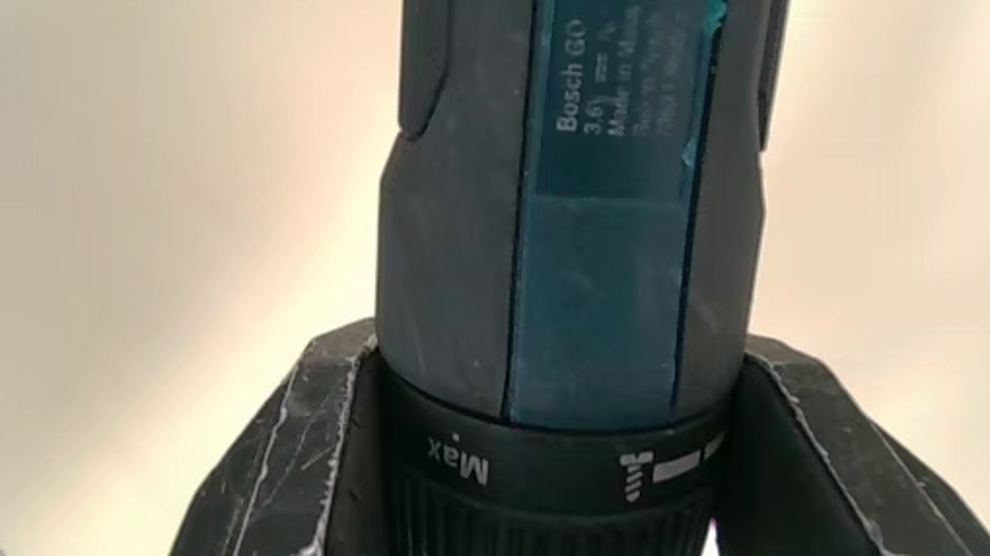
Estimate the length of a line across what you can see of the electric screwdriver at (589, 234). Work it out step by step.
Real size ≈ 3.5 cm
Edges: (379, 218), (757, 247)
Size in the image = √((757 − 379)² + (247 − 218)²) = 379 px
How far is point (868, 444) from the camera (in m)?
0.07
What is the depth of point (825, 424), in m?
0.07
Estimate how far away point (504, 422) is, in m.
0.07
